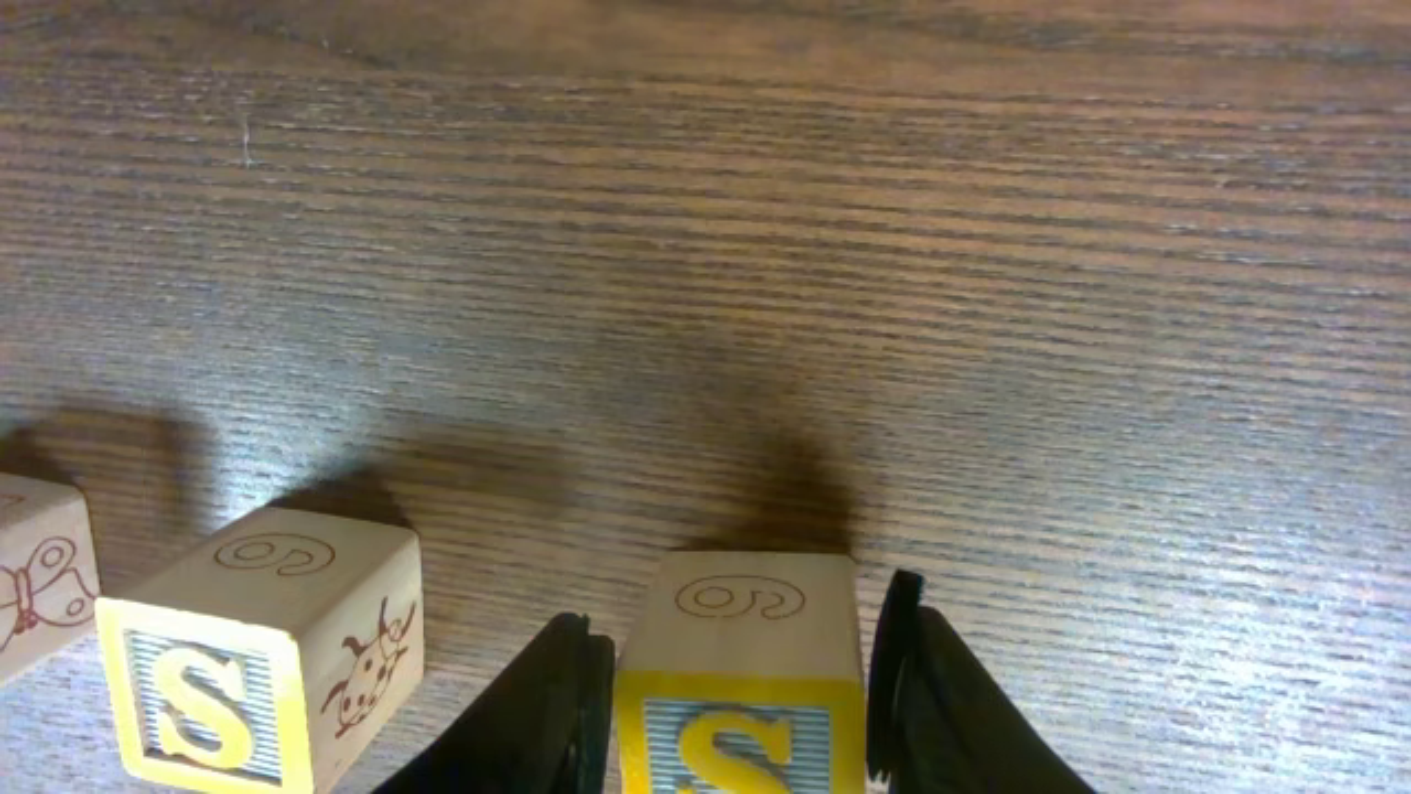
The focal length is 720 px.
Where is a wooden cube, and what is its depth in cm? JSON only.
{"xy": [737, 691], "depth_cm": 8.3}
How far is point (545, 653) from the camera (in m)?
0.076
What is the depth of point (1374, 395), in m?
0.094
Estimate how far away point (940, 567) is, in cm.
11.0
